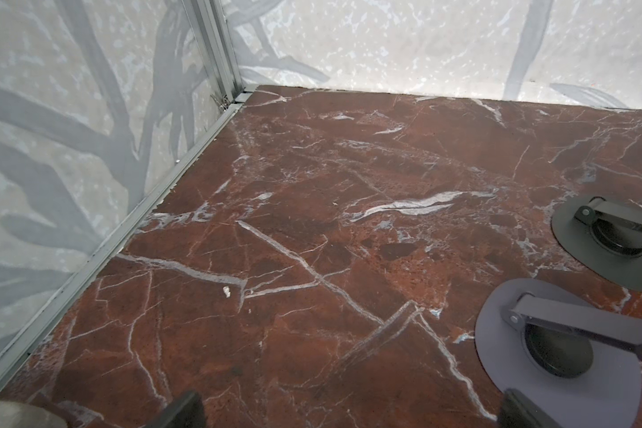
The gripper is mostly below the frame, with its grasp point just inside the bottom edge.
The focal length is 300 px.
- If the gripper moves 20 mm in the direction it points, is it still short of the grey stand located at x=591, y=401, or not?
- Yes
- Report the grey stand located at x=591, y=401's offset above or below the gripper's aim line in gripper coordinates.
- Down 51 mm
